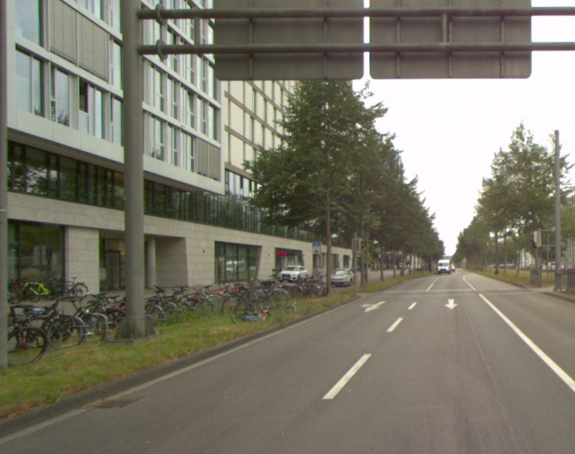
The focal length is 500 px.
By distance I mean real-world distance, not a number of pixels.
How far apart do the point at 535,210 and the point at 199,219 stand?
25.3 meters

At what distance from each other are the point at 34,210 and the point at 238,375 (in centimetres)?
2151

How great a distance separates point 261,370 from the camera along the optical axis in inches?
346

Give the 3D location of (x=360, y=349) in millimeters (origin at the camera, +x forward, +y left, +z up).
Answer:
(9991, -1485, -2472)

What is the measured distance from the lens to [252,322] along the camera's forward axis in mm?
14178

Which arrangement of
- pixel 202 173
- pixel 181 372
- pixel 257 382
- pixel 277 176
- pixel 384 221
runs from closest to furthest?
1. pixel 257 382
2. pixel 181 372
3. pixel 277 176
4. pixel 202 173
5. pixel 384 221

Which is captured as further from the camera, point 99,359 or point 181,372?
point 99,359

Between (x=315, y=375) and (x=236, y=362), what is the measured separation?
2.33 metres

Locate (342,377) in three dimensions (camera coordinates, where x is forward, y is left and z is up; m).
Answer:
(7.65, -0.86, -2.31)

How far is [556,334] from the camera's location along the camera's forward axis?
9.89 m

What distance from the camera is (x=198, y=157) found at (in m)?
37.1

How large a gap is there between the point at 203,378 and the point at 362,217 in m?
26.5

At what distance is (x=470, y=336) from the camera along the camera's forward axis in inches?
410

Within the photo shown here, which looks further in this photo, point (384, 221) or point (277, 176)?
point (384, 221)

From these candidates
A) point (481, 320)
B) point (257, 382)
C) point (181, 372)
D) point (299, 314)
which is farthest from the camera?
point (299, 314)

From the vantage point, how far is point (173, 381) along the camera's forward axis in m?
8.67

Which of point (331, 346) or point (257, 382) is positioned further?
point (331, 346)

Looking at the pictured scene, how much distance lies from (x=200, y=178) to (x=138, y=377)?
1156 inches

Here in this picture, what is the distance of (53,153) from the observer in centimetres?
2906

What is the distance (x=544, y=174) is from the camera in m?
28.9

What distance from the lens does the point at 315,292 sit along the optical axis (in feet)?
77.4

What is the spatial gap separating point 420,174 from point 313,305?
25001mm

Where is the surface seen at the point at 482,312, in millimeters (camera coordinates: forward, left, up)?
(15348, -6387, -2787)
